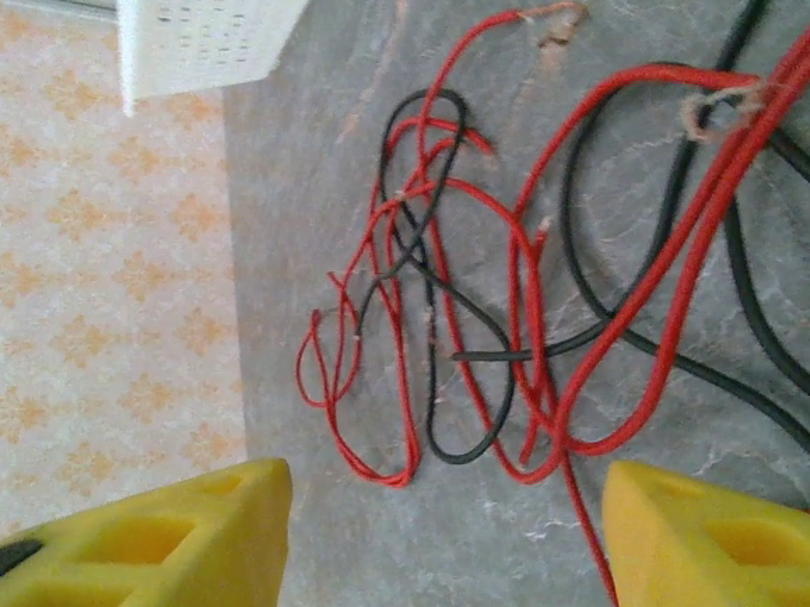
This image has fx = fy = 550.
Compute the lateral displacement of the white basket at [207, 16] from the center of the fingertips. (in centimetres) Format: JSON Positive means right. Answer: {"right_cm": -13.6}
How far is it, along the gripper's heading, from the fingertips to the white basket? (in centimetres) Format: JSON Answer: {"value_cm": 27.1}
